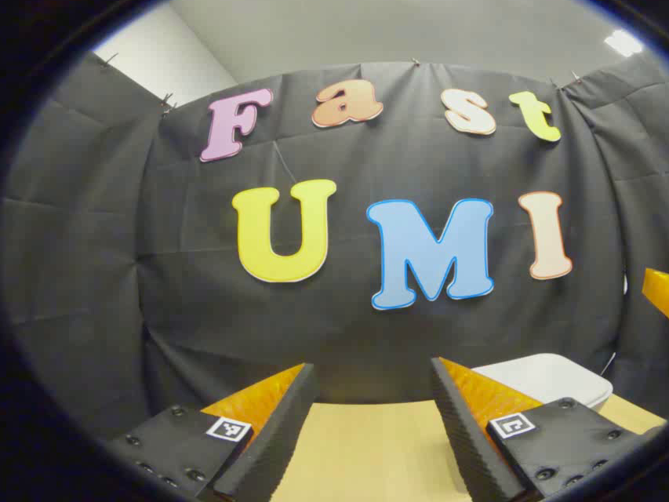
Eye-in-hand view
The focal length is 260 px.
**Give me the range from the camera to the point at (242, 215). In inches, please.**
In camera coordinates, the point at (242, 215) has a depth of 27.9 inches.

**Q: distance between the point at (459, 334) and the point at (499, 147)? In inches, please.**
The vector from the point at (459, 334) to the point at (499, 147) has a length of 23.7 inches.

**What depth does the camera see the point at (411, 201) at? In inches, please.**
Measured from the camera, the point at (411, 201) is 23.5 inches away.

